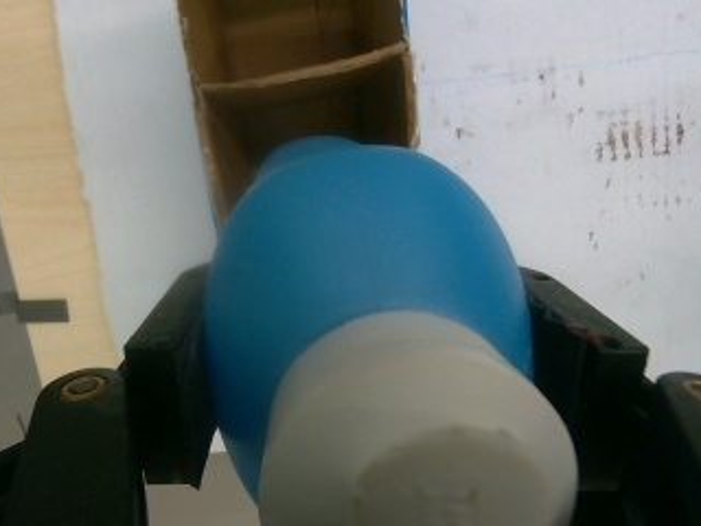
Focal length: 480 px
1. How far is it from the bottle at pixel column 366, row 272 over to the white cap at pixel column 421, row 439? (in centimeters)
I get 2.8 cm.
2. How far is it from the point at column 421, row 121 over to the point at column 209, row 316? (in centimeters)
I get 33.5 cm.
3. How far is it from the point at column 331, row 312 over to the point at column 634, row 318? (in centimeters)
I get 45.2 cm.
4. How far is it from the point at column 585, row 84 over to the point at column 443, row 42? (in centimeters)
I get 12.0 cm.
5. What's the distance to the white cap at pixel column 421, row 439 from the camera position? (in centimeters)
Looks like 5.0 cm.
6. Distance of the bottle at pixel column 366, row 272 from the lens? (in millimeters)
Maybe 72 mm.
